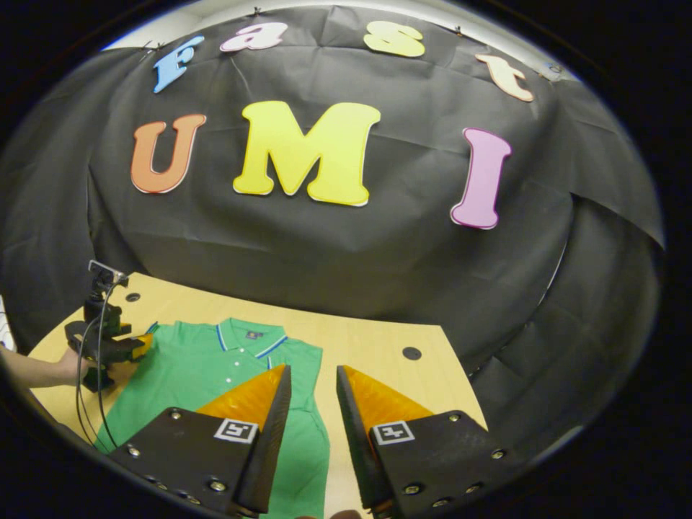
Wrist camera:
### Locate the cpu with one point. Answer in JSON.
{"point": null}

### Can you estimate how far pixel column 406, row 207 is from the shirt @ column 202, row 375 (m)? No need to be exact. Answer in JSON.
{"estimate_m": 0.62}

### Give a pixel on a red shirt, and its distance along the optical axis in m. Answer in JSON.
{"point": null, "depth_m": null}

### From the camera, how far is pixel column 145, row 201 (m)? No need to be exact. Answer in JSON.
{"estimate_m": 0.50}

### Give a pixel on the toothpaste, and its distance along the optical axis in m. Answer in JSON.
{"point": null, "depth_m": null}

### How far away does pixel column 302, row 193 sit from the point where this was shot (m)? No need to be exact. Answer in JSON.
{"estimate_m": 0.54}

